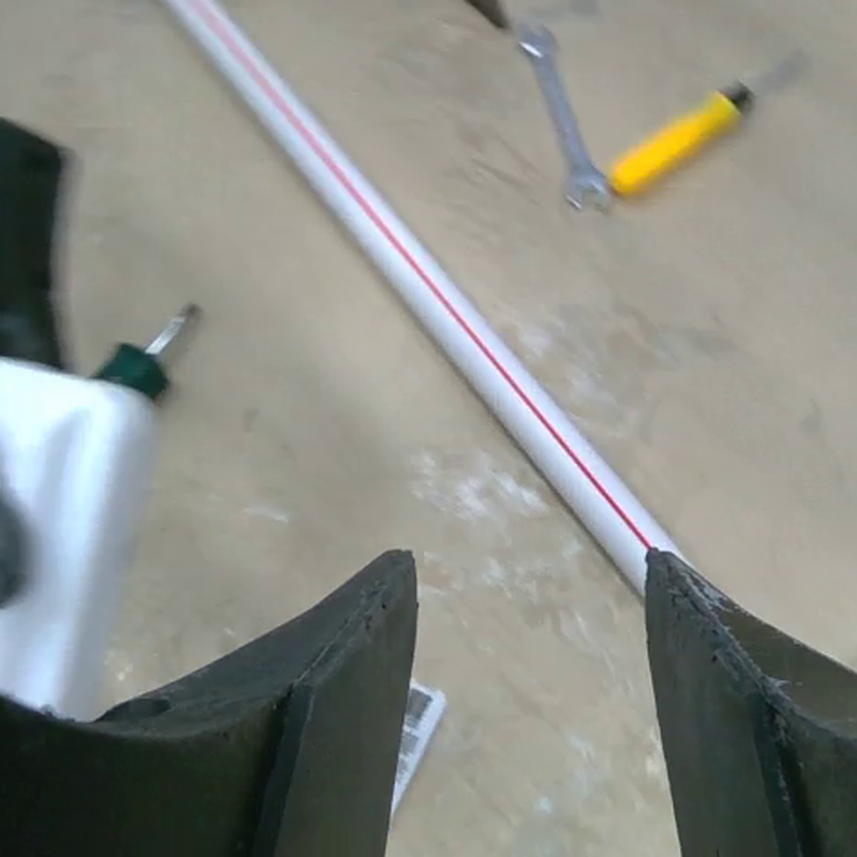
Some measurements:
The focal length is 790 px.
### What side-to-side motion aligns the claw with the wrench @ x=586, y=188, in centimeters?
For the wrench @ x=586, y=188: 3 cm to the right.

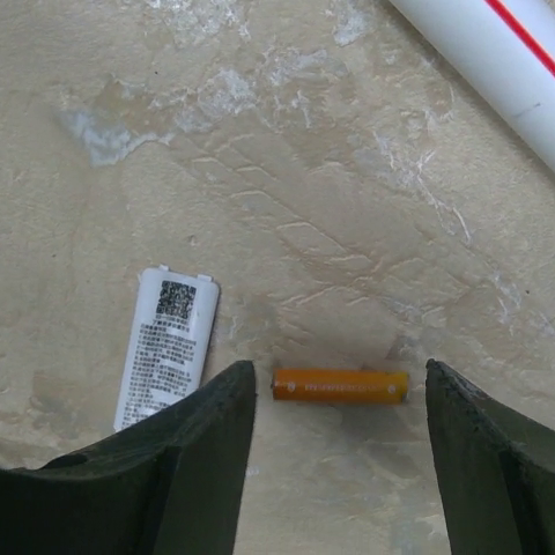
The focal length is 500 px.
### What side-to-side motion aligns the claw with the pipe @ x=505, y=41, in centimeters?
For the pipe @ x=505, y=41: 4 cm to the right.

